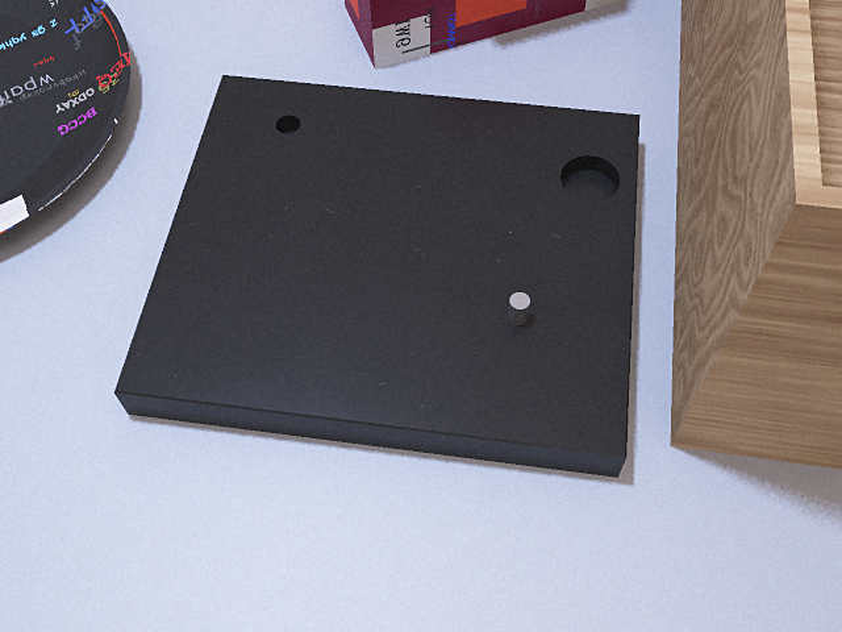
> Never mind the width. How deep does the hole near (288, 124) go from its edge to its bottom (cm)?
About 0.7 cm
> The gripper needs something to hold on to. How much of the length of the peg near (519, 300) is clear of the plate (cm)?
About 0.8 cm
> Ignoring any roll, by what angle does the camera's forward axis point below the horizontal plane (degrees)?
About 59°
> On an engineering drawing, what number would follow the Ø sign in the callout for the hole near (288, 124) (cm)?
About 0.8 cm
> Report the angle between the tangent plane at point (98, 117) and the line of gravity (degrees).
About 67°
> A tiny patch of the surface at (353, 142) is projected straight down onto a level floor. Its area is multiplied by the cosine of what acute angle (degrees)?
About 0°
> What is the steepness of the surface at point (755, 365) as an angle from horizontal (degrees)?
About 90°
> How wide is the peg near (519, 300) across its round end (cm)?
About 0.5 cm
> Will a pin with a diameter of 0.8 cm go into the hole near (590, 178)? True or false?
True
